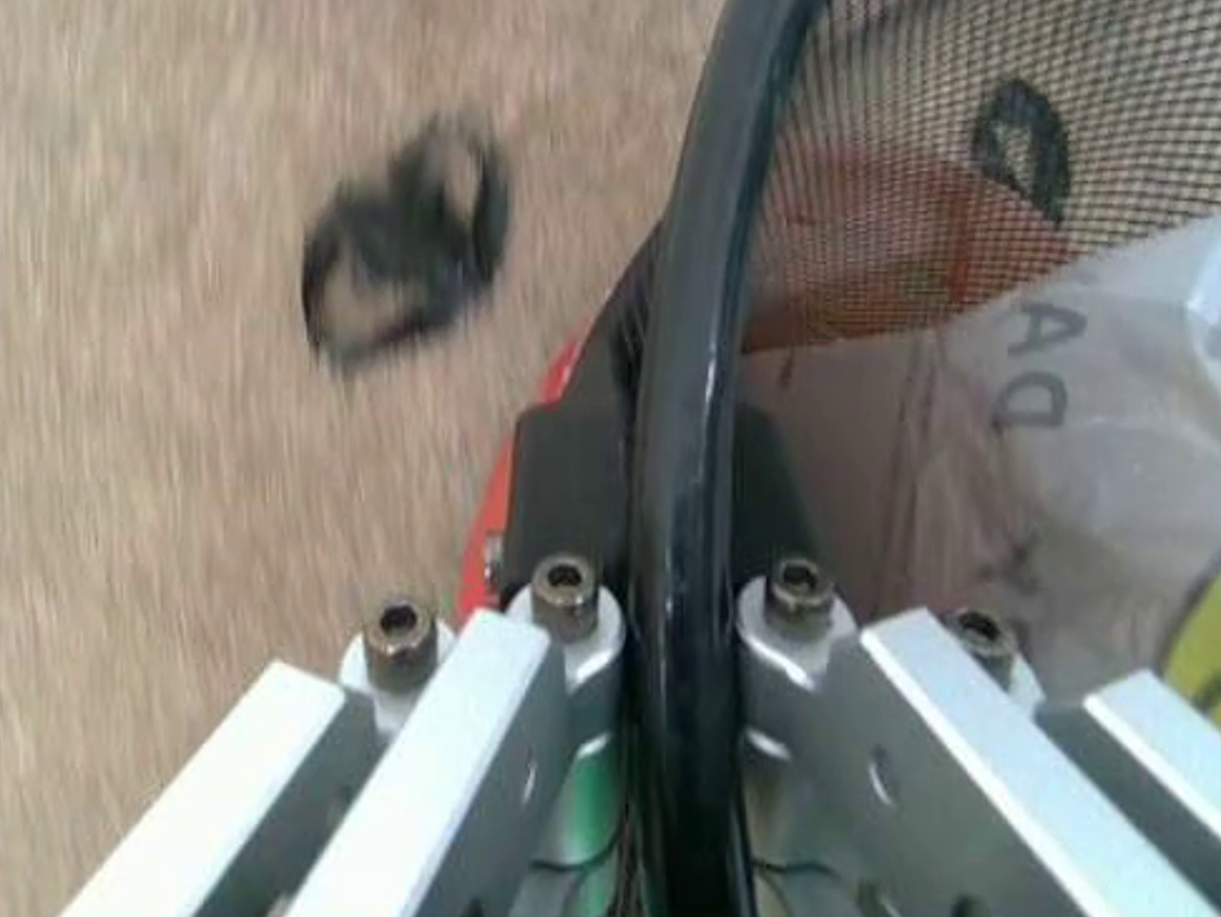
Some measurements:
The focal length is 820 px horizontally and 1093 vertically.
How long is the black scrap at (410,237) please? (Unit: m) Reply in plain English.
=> It measures roughly 0.101 meters.
